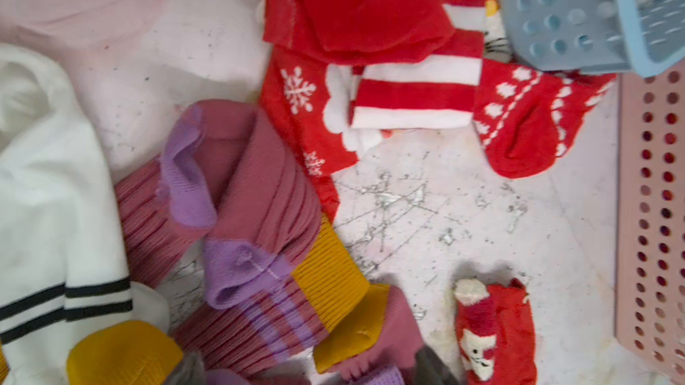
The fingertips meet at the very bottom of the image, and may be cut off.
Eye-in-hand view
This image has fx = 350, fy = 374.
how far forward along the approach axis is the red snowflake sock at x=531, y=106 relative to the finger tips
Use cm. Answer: ~18.1 centimeters
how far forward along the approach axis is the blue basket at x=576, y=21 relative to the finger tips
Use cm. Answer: ~15.4 centimeters
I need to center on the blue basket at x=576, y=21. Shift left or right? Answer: right
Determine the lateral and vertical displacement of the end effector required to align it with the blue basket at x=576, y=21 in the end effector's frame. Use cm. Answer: 15.3 centimeters right, 6.9 centimeters up
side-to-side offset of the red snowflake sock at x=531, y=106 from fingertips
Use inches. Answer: 6.2 inches right
